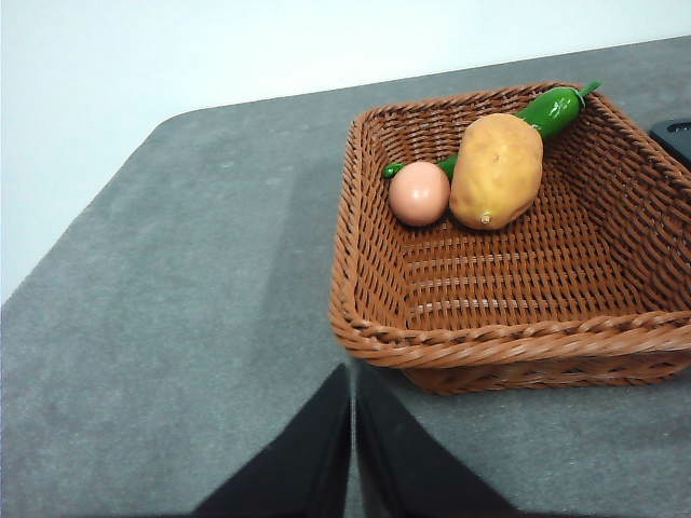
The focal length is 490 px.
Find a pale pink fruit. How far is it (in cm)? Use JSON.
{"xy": [420, 193], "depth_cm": 33.5}
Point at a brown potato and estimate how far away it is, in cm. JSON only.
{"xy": [497, 172], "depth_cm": 30.3}
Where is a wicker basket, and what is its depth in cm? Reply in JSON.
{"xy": [518, 345], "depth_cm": 19.1}
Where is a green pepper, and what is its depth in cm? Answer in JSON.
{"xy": [551, 108], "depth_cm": 37.3}
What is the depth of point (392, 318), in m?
0.268
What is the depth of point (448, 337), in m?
0.197
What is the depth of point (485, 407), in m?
0.242
